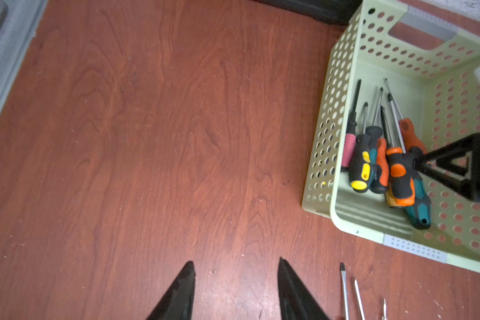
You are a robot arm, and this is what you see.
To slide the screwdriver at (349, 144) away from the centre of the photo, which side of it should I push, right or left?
left
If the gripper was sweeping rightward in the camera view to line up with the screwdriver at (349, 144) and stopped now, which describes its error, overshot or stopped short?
stopped short
